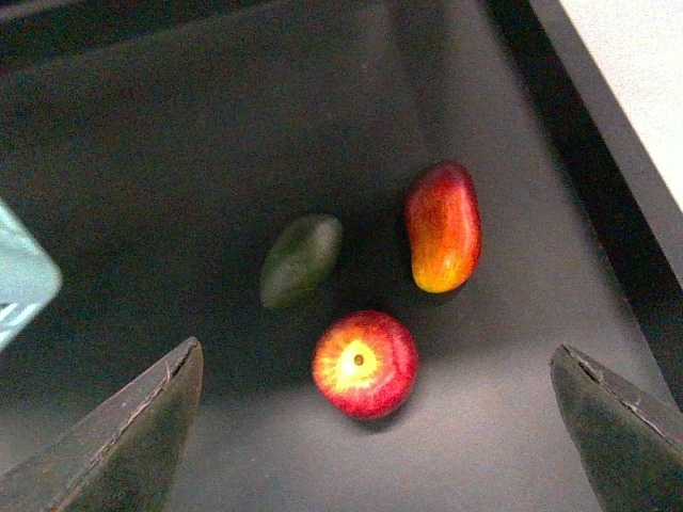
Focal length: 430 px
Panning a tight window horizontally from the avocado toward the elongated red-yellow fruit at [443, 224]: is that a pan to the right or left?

Right

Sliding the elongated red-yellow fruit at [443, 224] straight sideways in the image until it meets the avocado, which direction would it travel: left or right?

Left

